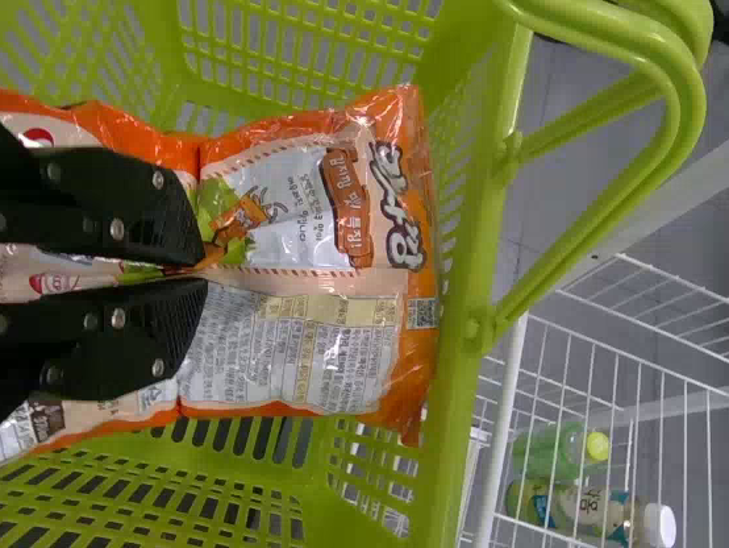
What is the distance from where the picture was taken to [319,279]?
187mm

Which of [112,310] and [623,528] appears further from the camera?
[623,528]

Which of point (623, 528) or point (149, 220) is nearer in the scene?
point (149, 220)

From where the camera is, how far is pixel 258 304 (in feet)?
0.617

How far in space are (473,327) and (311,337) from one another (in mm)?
58

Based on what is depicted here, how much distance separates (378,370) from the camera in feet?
0.636

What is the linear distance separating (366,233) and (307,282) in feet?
0.092

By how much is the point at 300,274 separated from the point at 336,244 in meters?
0.017

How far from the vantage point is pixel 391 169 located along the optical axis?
0.654 ft

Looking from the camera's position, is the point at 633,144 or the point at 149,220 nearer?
the point at 149,220

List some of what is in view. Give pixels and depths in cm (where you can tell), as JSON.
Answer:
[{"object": "green basket", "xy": [482, 221]}, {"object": "orange-and-white snack bag", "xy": [317, 254], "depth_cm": 18.6}]

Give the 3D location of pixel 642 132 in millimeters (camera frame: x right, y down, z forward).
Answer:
(915, -467, 1662)

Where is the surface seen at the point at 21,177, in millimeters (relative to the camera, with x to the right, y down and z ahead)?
(-72, -20, 110)

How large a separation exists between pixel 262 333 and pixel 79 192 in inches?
3.30

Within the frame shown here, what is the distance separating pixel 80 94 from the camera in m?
0.264

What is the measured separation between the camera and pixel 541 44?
1.667 metres

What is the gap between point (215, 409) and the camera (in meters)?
0.190

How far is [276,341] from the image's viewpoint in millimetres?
189
